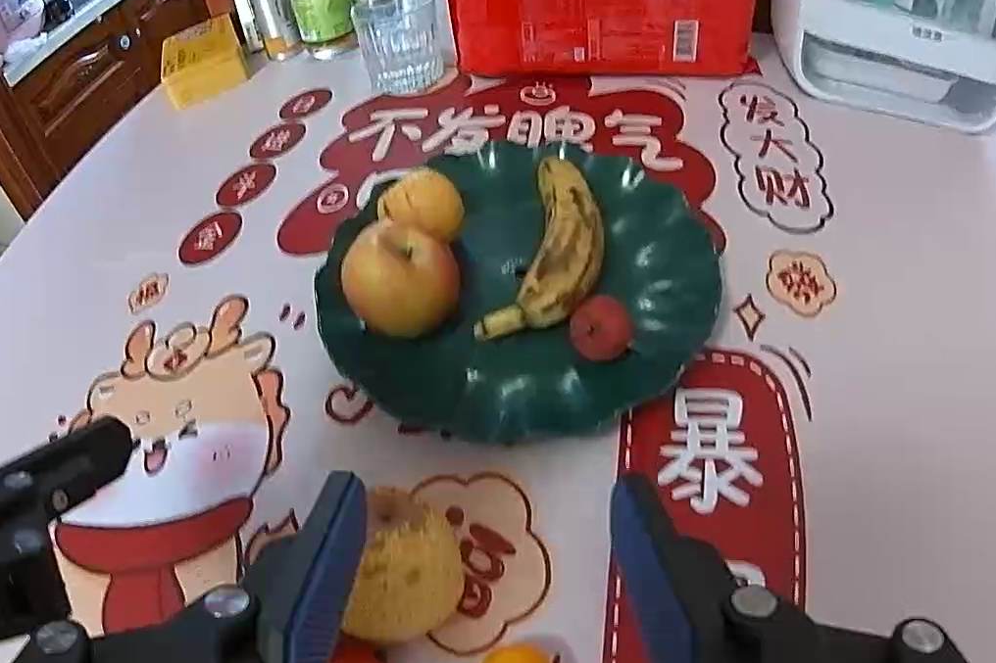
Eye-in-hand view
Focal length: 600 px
**Give an estimate of the distance between the banana at pixel (565, 247) and the green plate at pixel (516, 391).**
8.5 centimeters

**The apple at pixel (400, 278) is how far from the bench at pixel (976, 340)?**
36.9 centimeters

**In this image, is the small red fruit at pixel (601, 327) narrower than 8 centimeters?**
yes

**What distance separates the rough yellow pear at pixel (403, 577) from the camera?**
20.9 centimeters

**How far off is the small red fruit at pixel (601, 327) from whoever took this picture?**
30.4 centimeters

